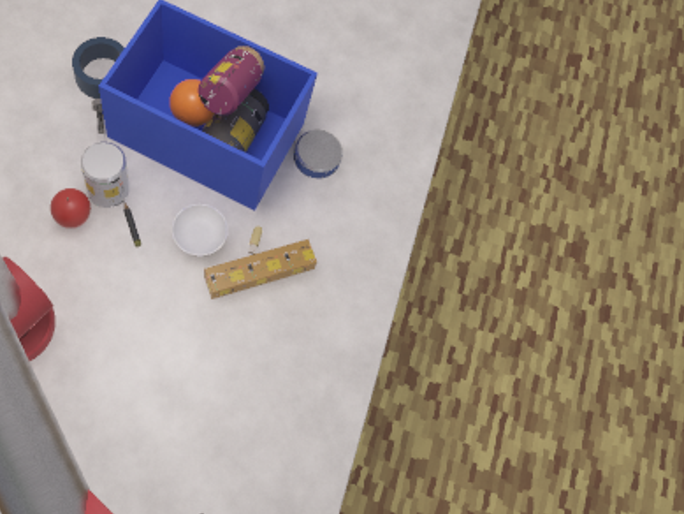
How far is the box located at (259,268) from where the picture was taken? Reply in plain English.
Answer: The picture puts the box located at (259,268) at a depth of 1.36 m.
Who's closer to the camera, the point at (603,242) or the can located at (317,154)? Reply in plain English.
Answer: Between the point at (603,242) and the can located at (317,154), the lens is nearest to the can located at (317,154).
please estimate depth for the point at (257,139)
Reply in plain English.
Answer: The distance from the camera to the point at (257,139) is 1.48 m.
